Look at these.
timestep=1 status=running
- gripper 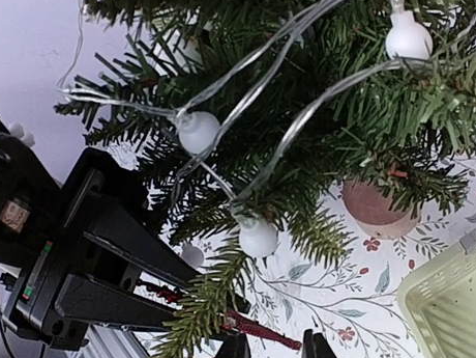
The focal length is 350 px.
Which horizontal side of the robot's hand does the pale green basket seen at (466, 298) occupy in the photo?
Right
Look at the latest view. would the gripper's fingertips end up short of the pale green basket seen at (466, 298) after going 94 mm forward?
Yes
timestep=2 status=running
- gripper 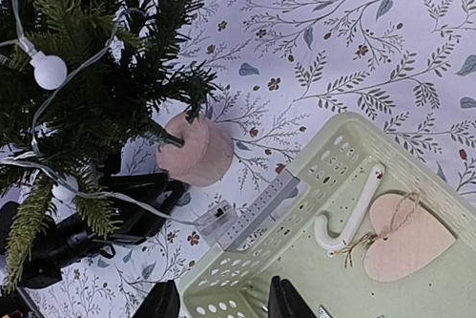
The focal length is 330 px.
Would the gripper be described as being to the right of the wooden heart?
No
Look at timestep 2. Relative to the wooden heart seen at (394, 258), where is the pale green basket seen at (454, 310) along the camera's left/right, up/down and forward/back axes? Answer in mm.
46 mm to the right; 40 mm down; 41 mm back
